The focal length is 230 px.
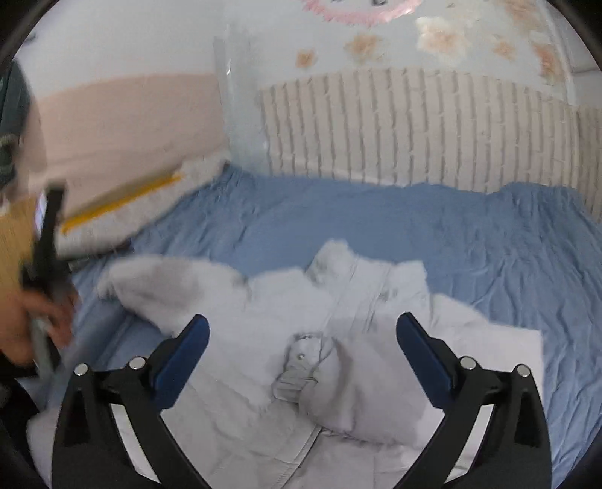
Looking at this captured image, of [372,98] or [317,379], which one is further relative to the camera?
[372,98]

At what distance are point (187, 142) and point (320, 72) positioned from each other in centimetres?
78.8

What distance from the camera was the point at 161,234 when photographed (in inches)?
29.57

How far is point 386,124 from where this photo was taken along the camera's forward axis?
94.0 cm

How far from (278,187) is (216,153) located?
1.576 feet

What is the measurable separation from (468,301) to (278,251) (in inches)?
18.49

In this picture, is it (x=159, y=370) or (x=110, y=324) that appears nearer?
(x=159, y=370)

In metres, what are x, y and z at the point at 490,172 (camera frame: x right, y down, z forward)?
(0.876, -0.354, 0.771)

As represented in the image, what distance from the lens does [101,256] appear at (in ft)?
2.054

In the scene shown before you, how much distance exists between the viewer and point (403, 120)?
0.890 meters

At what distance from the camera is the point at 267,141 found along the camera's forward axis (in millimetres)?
1282

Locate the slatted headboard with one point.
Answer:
(414, 124)

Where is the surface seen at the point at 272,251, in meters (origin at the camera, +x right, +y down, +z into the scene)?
(-0.076, 0.009, 0.617)

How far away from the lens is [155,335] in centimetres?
34.2

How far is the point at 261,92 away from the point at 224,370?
1.392 m

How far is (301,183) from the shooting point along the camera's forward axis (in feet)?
3.760

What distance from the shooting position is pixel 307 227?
2.378ft

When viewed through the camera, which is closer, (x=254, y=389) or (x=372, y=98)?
(x=254, y=389)

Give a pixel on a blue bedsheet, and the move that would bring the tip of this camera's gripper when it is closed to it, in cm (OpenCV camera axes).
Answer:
(376, 218), offset (24.0, -13.1, 58.5)
